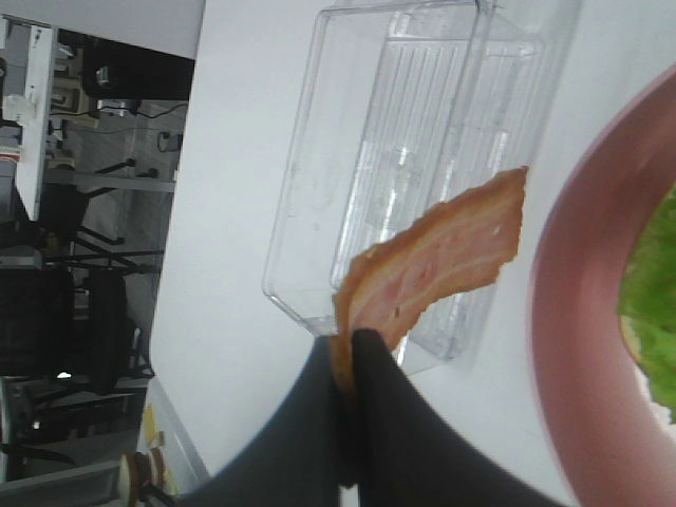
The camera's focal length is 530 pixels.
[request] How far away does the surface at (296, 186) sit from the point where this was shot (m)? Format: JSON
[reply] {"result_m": 0.346}
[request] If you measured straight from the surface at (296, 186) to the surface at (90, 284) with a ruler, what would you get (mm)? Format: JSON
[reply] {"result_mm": 2355}
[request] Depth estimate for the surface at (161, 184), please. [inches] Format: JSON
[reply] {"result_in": 111.3}
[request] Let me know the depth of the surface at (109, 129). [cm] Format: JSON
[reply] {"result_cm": 410.6}
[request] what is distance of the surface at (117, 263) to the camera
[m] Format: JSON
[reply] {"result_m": 2.978}
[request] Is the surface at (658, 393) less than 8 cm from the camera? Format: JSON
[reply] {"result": false}
